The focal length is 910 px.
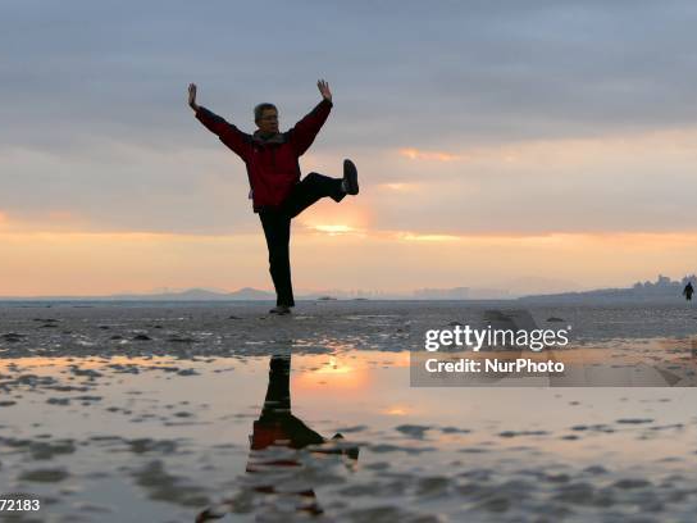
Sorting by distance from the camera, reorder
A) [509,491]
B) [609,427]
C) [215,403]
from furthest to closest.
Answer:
1. [215,403]
2. [609,427]
3. [509,491]

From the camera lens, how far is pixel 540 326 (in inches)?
481

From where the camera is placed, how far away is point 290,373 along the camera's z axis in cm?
581

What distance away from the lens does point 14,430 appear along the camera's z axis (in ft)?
11.9

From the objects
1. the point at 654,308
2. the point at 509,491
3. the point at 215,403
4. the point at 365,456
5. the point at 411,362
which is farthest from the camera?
the point at 654,308

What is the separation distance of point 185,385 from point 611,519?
3281mm

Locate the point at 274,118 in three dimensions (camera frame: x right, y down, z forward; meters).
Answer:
(-1.00, -1.94, 12.37)

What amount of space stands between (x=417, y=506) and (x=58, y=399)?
2.69 metres

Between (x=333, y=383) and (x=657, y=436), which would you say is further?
(x=333, y=383)

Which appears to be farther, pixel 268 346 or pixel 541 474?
pixel 268 346

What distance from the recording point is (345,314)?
15.0m

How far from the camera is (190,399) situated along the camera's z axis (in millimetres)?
4574

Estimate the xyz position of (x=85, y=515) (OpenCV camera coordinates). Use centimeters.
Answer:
(-68, 65, 234)

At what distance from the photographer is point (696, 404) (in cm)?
451

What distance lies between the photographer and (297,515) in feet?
7.68

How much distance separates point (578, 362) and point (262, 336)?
3633mm

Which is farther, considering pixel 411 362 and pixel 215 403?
pixel 411 362

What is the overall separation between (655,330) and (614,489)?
356 inches

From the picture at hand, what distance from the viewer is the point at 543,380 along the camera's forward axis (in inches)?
218

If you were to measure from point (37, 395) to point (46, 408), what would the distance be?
1.60ft

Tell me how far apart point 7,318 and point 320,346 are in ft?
32.8

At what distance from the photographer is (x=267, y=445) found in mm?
3318

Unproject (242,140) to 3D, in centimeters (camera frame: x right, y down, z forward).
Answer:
(-143, -164, 1232)
